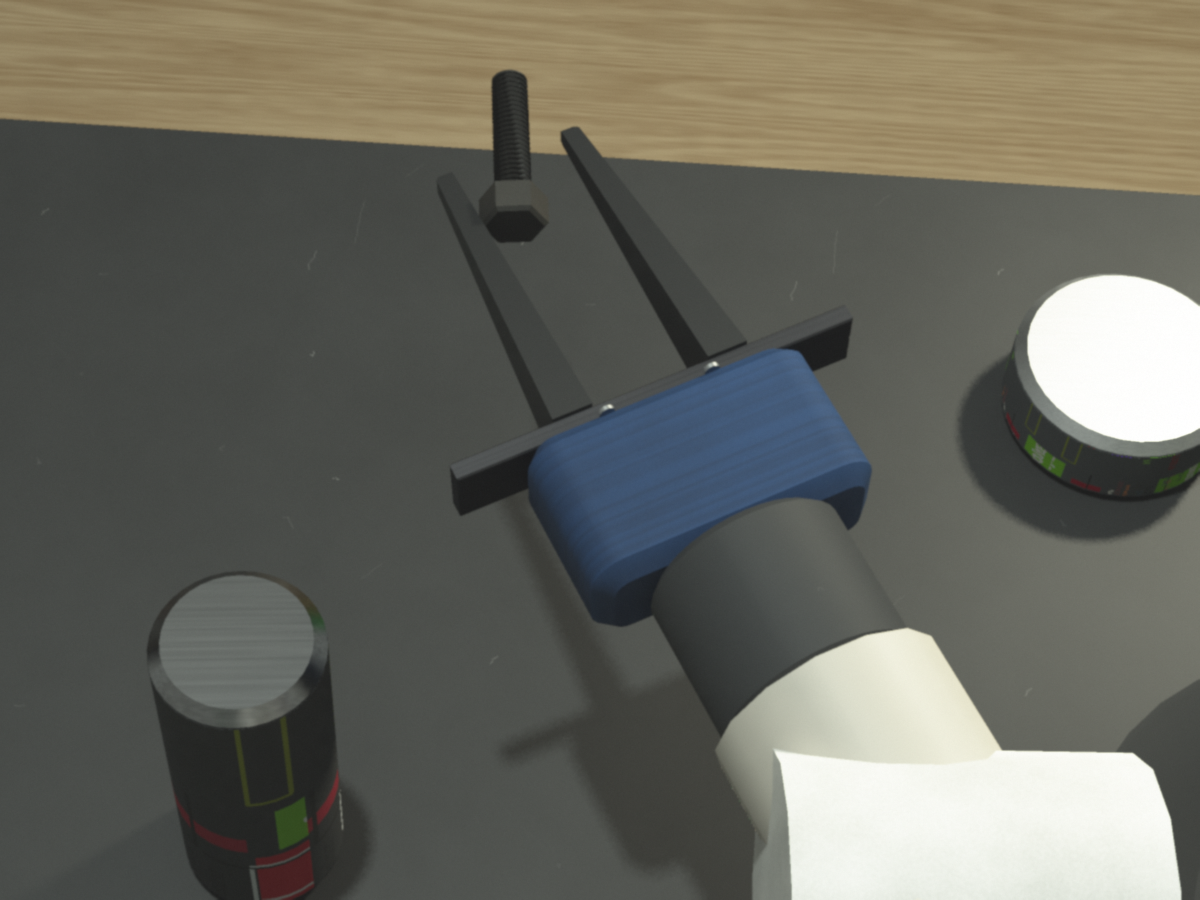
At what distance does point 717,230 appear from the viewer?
0.988 metres

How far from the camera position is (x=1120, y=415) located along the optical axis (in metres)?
0.903

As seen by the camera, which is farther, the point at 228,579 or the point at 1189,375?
the point at 1189,375

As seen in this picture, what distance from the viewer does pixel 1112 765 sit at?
634 mm

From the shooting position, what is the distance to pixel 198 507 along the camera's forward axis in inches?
35.47

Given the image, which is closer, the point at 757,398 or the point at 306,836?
the point at 757,398

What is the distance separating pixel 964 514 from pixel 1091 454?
0.170 ft

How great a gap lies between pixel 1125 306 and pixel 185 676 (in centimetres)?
40.7

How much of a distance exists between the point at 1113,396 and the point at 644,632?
7.71 inches

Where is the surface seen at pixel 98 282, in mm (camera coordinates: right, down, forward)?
(-196, -65, 957)

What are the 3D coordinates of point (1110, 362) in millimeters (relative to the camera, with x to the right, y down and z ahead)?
(191, -33, 916)

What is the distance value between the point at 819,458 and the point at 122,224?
1.271 ft

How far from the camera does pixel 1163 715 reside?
2.795 feet

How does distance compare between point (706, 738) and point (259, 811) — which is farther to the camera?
point (706, 738)

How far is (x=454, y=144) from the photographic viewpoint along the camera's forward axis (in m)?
1.844

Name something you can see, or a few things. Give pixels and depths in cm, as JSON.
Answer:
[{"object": "can", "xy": [1108, 385], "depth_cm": 91.0}]

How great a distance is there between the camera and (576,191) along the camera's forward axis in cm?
99.5

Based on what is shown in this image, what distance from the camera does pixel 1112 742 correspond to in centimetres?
86.6
